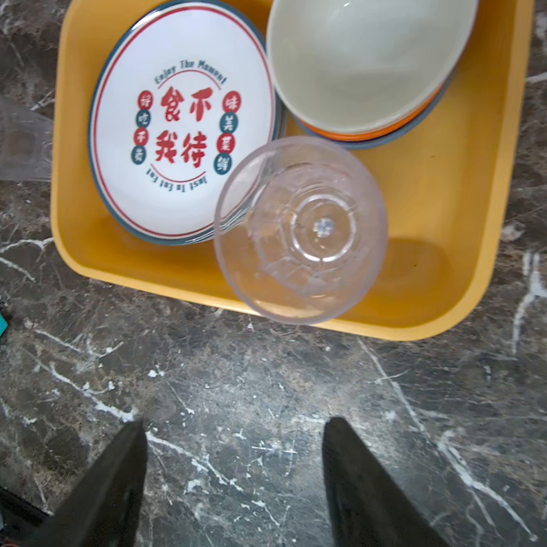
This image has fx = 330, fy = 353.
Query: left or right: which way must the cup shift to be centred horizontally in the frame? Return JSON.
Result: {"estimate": "right"}
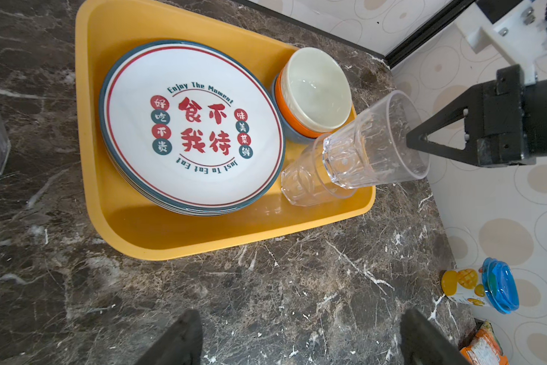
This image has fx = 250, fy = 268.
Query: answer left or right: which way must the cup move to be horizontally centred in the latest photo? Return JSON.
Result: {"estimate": "left"}
